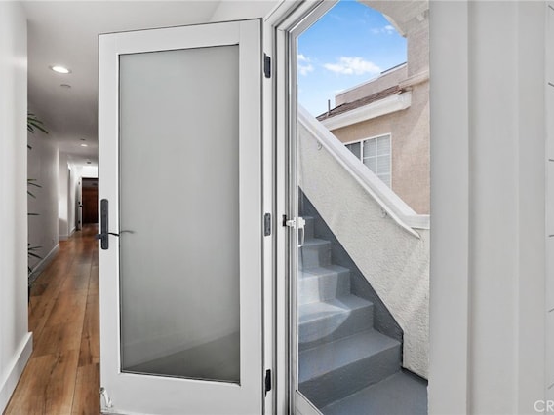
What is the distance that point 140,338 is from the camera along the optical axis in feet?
6.07

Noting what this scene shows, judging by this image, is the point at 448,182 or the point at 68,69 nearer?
the point at 448,182

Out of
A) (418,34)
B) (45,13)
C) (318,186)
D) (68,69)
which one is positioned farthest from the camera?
(68,69)

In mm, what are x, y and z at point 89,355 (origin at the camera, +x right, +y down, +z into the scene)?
(-1330, 1049, 2389)

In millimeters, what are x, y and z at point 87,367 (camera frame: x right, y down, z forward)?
(-1251, 1059, 2223)

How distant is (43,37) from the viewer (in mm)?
2764

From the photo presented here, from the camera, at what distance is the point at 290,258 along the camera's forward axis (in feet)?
5.72

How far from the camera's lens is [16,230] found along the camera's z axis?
7.10 feet

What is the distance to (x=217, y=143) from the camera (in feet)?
5.69

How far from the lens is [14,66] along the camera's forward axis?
6.93 feet

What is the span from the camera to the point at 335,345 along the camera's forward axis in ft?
5.16

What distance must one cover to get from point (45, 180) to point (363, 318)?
6276 millimetres

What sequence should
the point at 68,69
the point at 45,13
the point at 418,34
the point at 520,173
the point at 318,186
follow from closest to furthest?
the point at 520,173, the point at 418,34, the point at 318,186, the point at 45,13, the point at 68,69

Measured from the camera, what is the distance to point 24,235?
2.36 metres

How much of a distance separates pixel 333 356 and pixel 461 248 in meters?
1.12

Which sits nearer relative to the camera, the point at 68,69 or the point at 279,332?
the point at 279,332

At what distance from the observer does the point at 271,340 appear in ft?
5.56

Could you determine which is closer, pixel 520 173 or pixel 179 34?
pixel 520 173

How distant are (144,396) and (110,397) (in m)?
0.20

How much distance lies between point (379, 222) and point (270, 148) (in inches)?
27.2

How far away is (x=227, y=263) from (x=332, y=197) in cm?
65

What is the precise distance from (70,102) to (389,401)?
16.6 ft

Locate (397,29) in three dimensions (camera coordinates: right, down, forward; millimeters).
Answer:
(420, -620, 1142)
